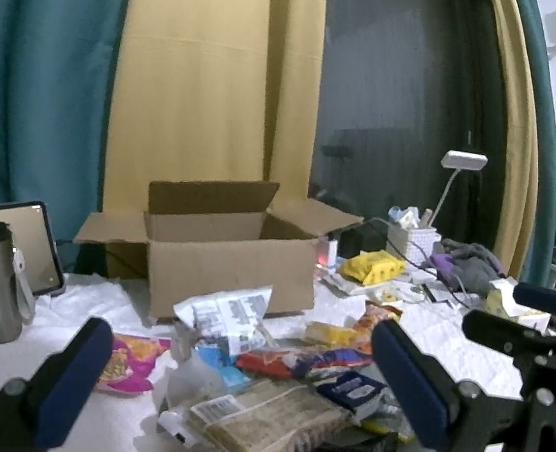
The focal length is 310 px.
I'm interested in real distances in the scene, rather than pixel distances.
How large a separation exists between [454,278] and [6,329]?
0.788 meters

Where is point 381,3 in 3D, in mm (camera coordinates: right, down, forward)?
(358, -711, 779)

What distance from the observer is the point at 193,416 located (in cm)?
19.2

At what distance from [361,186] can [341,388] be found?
814 mm

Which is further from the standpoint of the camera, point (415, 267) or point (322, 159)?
point (322, 159)

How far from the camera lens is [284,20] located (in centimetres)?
56.5

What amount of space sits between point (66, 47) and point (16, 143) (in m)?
0.204

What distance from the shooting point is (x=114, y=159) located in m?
0.533

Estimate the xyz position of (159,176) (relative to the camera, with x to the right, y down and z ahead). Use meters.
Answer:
(-0.236, -0.100, 0.590)

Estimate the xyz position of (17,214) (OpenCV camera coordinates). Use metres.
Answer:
(-0.452, -0.024, 0.406)

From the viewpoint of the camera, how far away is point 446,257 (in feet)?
2.218

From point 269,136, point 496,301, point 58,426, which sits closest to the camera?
point 58,426

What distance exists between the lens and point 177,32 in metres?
0.501

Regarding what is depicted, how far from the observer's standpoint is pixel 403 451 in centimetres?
22.5

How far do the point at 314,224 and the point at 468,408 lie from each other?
1.703ft

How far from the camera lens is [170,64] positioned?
519 millimetres

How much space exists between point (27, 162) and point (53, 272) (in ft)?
0.691

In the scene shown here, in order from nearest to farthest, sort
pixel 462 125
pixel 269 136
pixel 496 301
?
1. pixel 496 301
2. pixel 269 136
3. pixel 462 125

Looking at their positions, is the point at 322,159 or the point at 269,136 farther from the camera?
the point at 322,159

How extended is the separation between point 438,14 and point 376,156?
68.0cm

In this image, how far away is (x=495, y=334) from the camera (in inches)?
5.19

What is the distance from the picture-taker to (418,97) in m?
0.934
